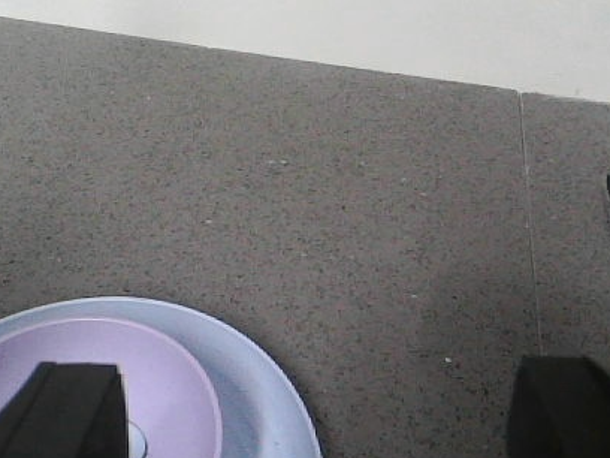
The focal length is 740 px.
The camera depth at the spot at <27, 3> is 25.5 inches.
Between the spot at <528, 90> and the spot at <358, 339>, the one closer to the camera is the spot at <358, 339>.
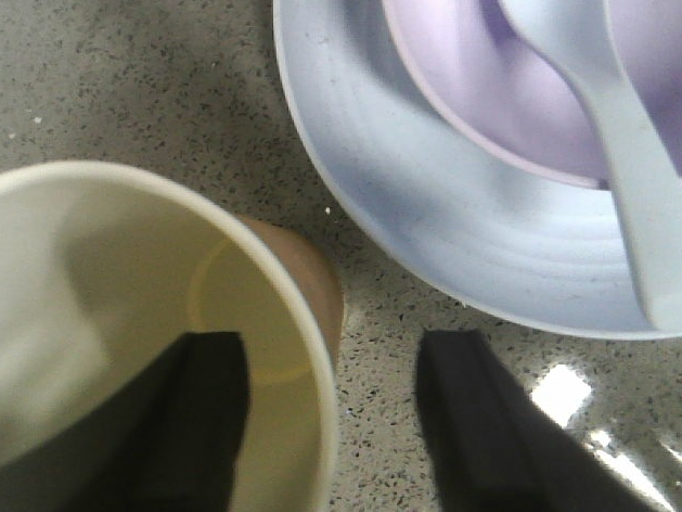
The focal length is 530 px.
The camera depth at the spot at <415, 371> is 4.3 inches.
Between the spot at <52, 280> and the spot at <342, 33>, the one closer to the camera is the spot at <52, 280>.
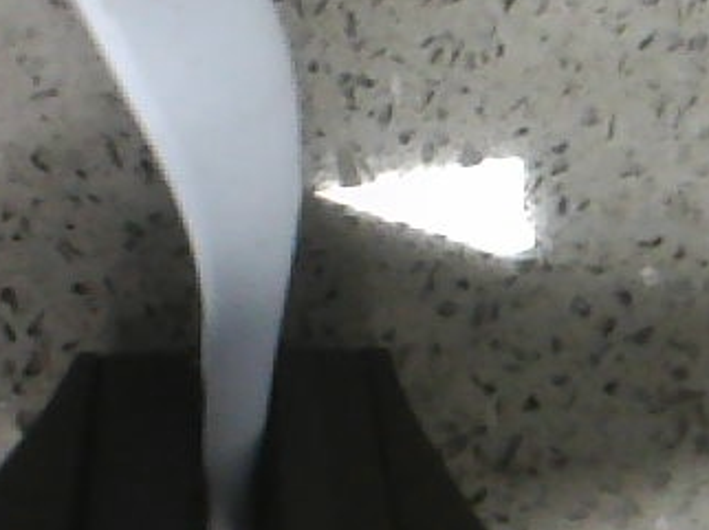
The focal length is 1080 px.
The camera depth at the spot at <487, 227> is 5.1 inches.
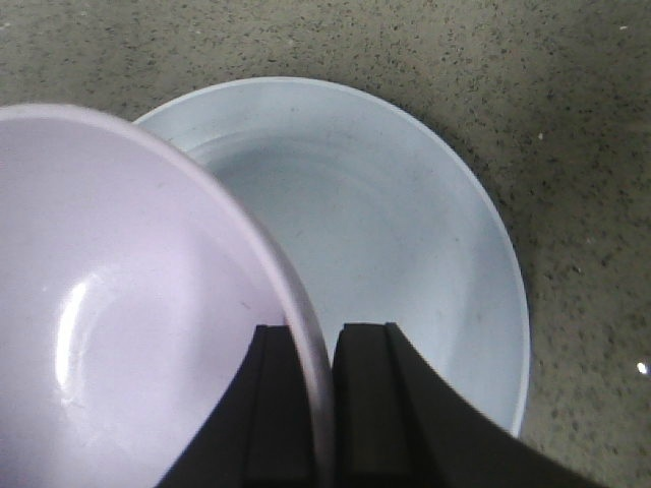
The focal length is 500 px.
The camera depth at the spot at <45, 74> is 11.8 inches.
